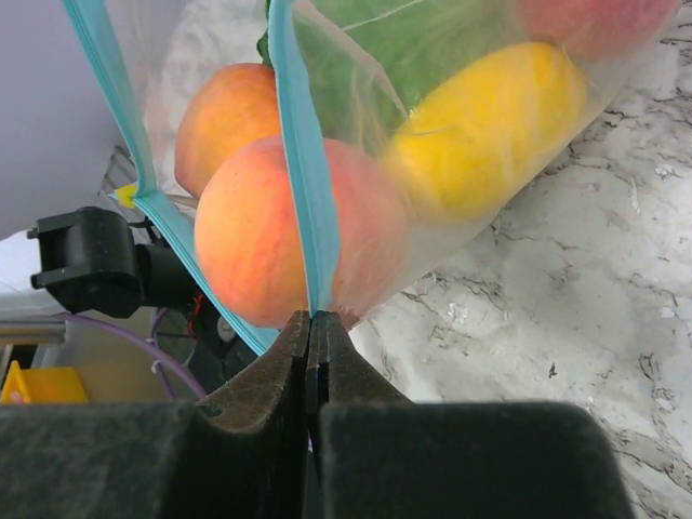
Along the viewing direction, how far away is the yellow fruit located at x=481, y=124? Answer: 185 mm
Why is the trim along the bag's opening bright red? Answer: It isn't red; it's light blue.
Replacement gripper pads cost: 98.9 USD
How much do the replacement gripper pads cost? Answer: The replacement gripper pads cost 98.9 USD.
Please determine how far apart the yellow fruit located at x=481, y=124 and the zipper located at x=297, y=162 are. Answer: 93 mm
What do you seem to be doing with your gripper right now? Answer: I seem to be gripping the edge of a clear bag with fruit in it, perhaps to open or close it.
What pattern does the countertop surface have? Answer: Marble-like dark veins
